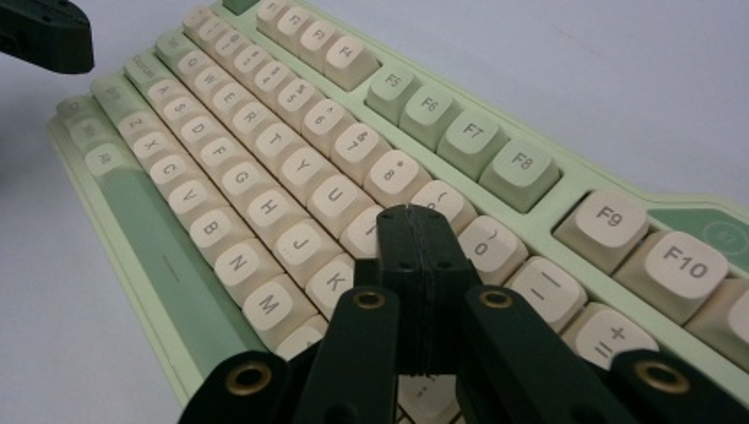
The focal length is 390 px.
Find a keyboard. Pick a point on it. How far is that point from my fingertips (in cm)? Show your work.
Where the fingertips would meet: pixel (404, 234), depth ≈ 11.2 cm
Keyboard: pixel (264, 129), depth ≈ 15.2 cm
Forward = object depth - fingertip depth = 15.2 - 11.2 = 4.0 cm
Right of the fingertips ≈ -5.2 cm
Down from the fingertips ≈ -3.9 cm
Total distance = sqrt(forward^2 + right^2 + down^2) = sqrt(4.0^2 + (-5.2)^2 + (-3.9)^2) = 7.6 cm
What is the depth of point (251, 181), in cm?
14.0
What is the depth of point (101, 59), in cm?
25.9
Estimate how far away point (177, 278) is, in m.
0.13
